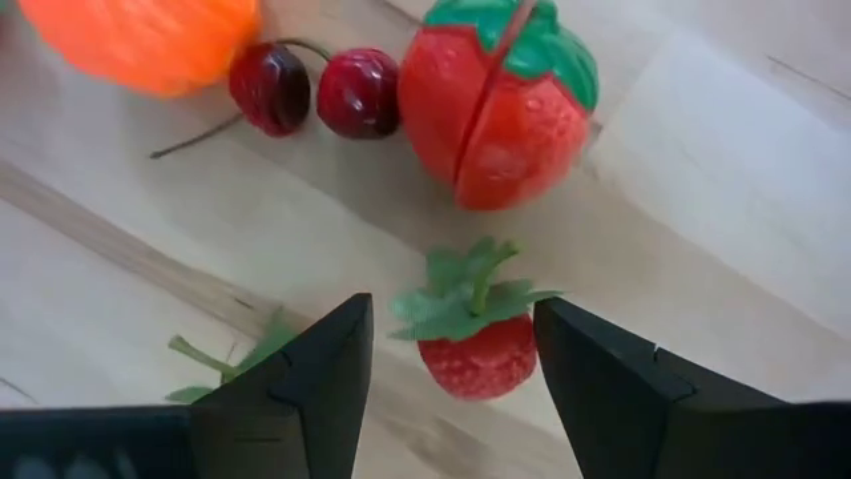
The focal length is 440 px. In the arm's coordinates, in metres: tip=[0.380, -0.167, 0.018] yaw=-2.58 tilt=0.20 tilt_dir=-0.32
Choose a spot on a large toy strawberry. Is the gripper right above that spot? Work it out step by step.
Large toy strawberry: pixel (499, 99)
Where the gripper would land: (466, 293)
Gap right in the picture ≈ 0.006 m
Gap up in the picture ≈ 0.049 m
Picture right, in the arm's axes = (cos(yaw), sin(yaw)) = (cos(-2.58), sin(-2.58)) = (-0.846, -0.533)
Picture up, in the arm's axes = (-sin(yaw), cos(yaw)) = (0.533, -0.846)
Move = gap right × picture right + gap up × picture up = 0.006 × (-0.846, -0.533) + 0.049 × (0.533, -0.846) = (0.021, -0.045) m
Target = tip + move = (0.380, -0.167) + (0.021, -0.045) = (0.401, -0.212) m
Distance to move = √(0.021² + (-0.045)²) = 0.050 m
Lined up (within 0.02 m)? 0.050 ≥ 0.02, so no
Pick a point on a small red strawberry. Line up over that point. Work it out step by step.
Small red strawberry: pixel (475, 353)
Where the gripper would land: (466, 293)
Gap right in the picture ≈ 0.003 m
Gap up in the picture ≈ -0.012 m
Picture right, in the arm's axes = (cos(yaw), sin(yaw)) = (cos(-2.58), sin(-2.58)) = (-0.846, -0.533)
Picture up, in the arm's axes = (-sin(yaw), cos(yaw)) = (0.533, -0.846)
Move = gap right × picture right + gap up × picture up = 0.003 × (-0.846, -0.533) + (-0.012) × (0.533, -0.846) = (-0.009, 0.009) m
Target = tip + move = (0.380, -0.167) + (-0.009, 0.009) = (0.371, -0.158) m
Distance to move = √((-0.009)² + 0.009²) = 0.013 m
Lined up to begin with (within 0.02 m)? 0.013 < 0.02, so yes
